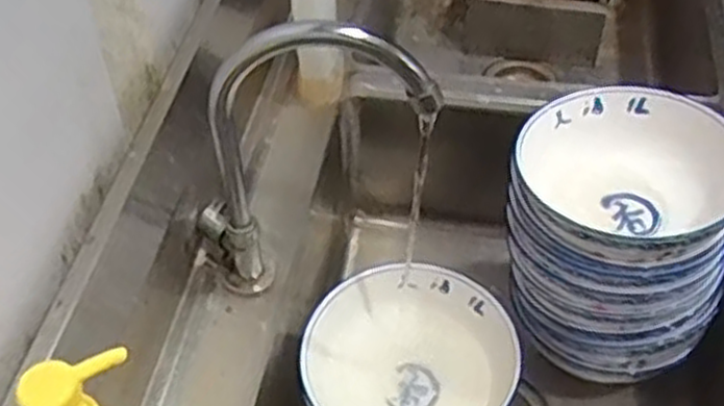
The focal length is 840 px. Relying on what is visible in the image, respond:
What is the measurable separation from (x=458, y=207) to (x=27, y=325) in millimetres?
565

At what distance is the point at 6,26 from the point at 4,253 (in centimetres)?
15.6

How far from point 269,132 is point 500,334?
308 mm

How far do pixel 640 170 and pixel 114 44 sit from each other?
490mm

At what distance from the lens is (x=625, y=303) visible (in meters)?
0.727

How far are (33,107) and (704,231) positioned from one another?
20.57 inches

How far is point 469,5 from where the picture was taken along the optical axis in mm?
1214

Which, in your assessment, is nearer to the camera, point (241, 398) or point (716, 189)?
point (241, 398)

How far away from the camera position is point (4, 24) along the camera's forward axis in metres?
0.576

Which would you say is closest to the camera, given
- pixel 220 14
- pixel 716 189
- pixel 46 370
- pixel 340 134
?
pixel 46 370

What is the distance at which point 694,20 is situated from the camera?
43.60 inches

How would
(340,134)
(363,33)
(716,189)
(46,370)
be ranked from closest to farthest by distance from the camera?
(46,370), (363,33), (716,189), (340,134)

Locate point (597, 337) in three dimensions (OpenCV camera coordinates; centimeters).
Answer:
(21.8, 12.4, 76.7)

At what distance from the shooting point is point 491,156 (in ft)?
3.113

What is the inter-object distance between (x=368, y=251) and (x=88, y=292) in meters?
0.471

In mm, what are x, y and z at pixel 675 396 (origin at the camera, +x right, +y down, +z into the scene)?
(330, 203, 871)

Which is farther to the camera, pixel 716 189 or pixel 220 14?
pixel 220 14

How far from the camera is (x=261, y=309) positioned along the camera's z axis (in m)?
0.743

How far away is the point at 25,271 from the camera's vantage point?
1.956 ft

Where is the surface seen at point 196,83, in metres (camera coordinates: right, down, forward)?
(-0.144, -0.104, 0.734)

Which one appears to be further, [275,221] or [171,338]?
[275,221]

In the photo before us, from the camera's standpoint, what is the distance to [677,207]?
775 mm

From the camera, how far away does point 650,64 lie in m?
1.213
